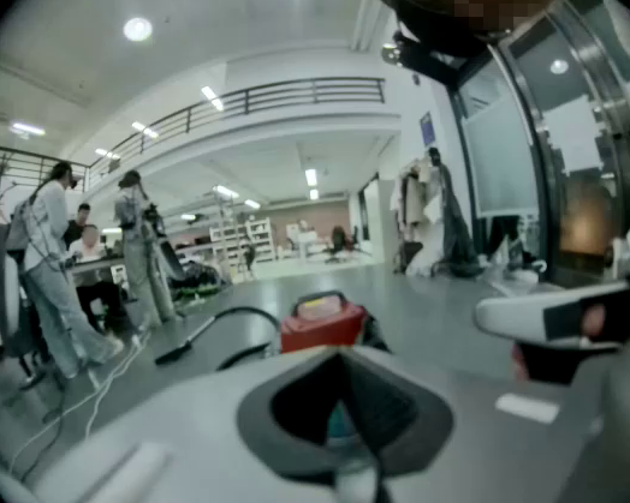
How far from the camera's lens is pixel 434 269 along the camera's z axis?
5.711 ft

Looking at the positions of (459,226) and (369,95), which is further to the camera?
(369,95)

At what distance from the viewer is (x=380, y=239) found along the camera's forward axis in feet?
10.543

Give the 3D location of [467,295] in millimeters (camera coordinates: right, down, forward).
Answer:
(1190, 348, 1107)

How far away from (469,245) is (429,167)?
3.413ft

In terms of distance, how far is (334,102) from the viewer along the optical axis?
2483mm

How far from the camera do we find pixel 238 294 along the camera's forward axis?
2.230 metres

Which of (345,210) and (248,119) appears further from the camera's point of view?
(345,210)

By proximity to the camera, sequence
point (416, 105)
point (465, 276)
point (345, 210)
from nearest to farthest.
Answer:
point (465, 276), point (416, 105), point (345, 210)

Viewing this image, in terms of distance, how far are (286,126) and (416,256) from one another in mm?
2684

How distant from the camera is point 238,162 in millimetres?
3309

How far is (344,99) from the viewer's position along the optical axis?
2500mm

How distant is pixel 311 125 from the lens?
2533 millimetres

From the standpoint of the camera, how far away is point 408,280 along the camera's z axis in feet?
5.877

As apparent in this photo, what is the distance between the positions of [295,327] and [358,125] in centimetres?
316.5

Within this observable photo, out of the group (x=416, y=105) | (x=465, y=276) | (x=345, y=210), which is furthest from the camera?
(x=345, y=210)

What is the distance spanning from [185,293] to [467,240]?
3559mm

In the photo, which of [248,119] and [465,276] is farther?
[248,119]

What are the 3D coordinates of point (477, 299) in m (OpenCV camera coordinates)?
(1.206, 0.356, 1.005)

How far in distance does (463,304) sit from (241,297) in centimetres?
223.1

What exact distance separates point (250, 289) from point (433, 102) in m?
3.424

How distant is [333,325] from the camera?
13.54 inches

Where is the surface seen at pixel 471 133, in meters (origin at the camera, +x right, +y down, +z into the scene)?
(1.846, -1.474, 1.489)
